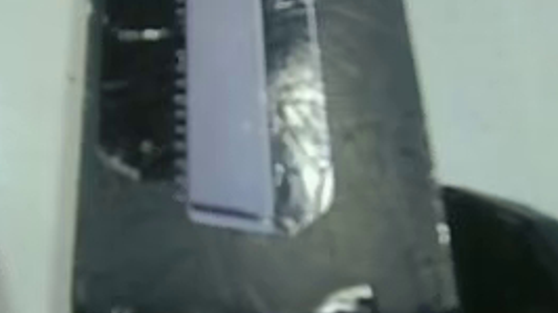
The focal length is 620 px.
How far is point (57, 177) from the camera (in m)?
0.123
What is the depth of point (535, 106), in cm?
13.3
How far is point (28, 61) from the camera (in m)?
0.133
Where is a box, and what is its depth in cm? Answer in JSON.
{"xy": [263, 217], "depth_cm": 8.8}
